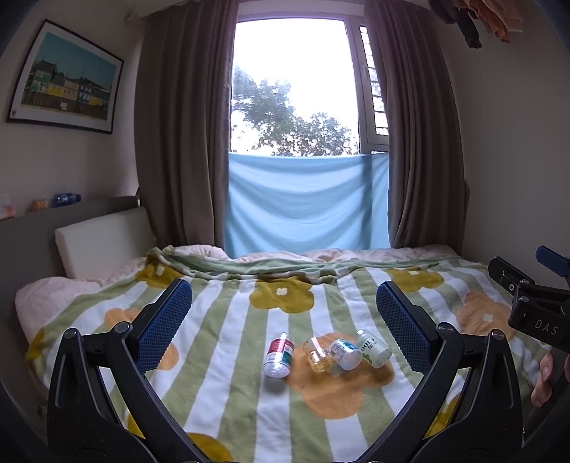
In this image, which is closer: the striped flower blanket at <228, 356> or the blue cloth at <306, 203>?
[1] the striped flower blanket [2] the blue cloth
1
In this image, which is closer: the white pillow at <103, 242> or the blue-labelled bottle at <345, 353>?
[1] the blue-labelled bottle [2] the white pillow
1
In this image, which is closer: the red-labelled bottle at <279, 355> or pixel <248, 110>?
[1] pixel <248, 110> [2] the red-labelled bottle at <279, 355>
2
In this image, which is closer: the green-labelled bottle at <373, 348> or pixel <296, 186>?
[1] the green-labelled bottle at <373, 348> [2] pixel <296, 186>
1
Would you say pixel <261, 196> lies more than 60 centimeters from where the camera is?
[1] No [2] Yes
2
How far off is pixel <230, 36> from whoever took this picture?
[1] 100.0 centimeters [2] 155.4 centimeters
1
